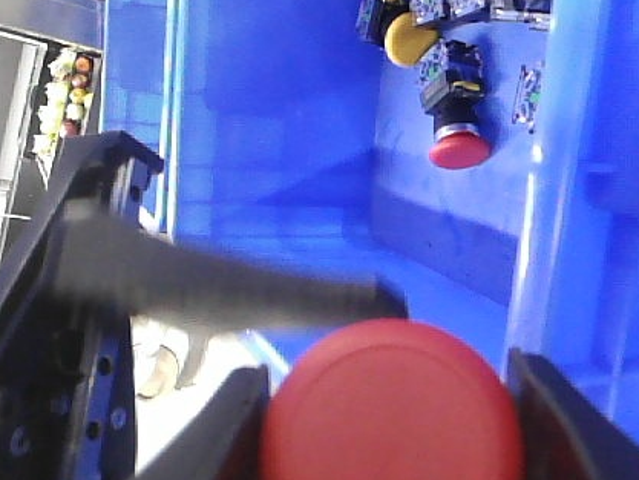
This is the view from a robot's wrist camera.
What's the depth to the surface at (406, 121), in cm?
56.2 centimeters.
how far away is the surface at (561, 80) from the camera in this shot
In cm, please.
16.2 centimeters.
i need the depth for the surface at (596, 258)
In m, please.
0.169 meters.
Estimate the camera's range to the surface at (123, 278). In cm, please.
18.7 centimeters.
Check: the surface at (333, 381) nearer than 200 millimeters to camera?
Yes.
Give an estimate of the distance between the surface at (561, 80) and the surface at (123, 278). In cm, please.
11.3 centimeters.
